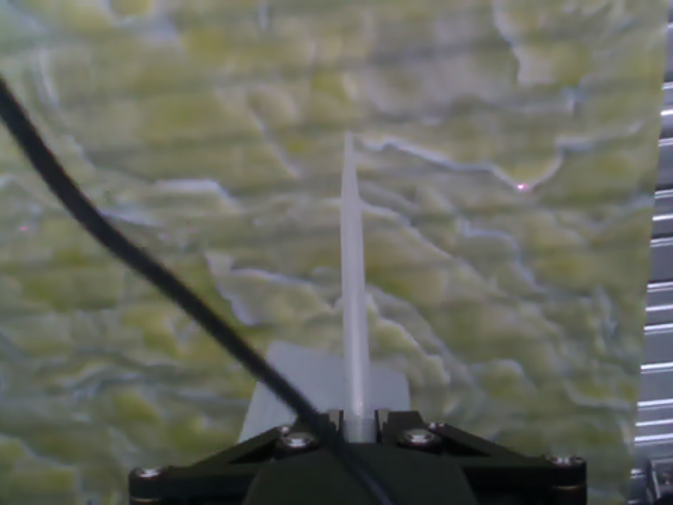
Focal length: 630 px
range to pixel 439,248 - 47 cm.
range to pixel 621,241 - 46 cm.
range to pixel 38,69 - 43 cm.
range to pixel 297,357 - 51 cm.
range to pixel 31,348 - 54 cm.
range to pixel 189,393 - 55 cm.
